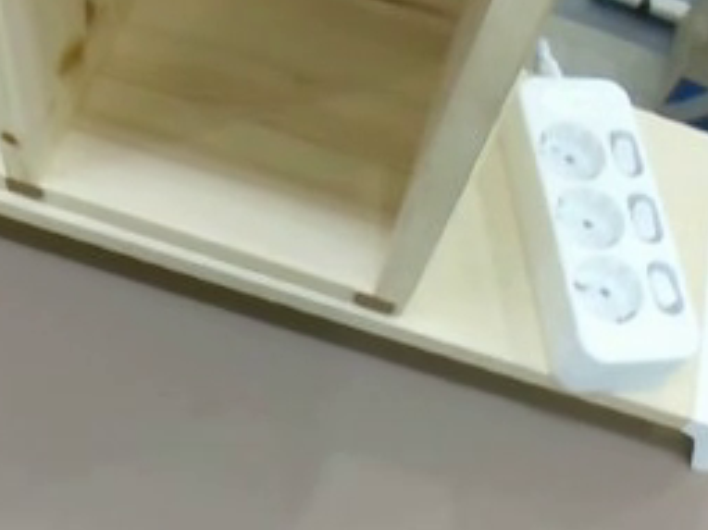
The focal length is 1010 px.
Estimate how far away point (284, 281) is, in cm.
51.1
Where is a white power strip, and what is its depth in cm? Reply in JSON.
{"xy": [614, 301], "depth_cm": 49.7}
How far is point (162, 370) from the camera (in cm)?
53.4
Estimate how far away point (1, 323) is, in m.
0.529
